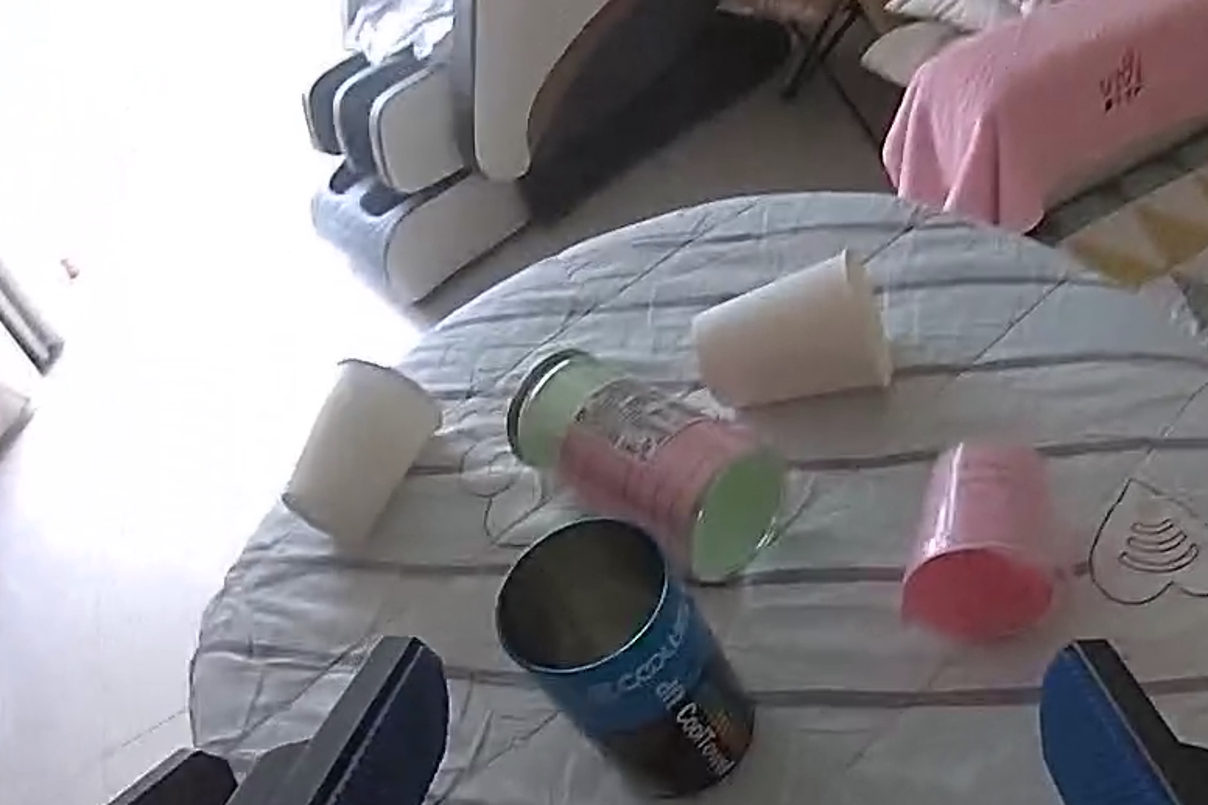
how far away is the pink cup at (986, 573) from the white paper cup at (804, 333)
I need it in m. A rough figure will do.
0.16 m

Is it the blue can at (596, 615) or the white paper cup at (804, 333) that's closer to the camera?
the blue can

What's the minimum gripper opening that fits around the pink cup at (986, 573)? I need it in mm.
56 mm

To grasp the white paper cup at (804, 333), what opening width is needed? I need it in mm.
60 mm

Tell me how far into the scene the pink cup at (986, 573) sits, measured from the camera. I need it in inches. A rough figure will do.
14 in

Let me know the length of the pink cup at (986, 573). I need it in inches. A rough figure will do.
3 in

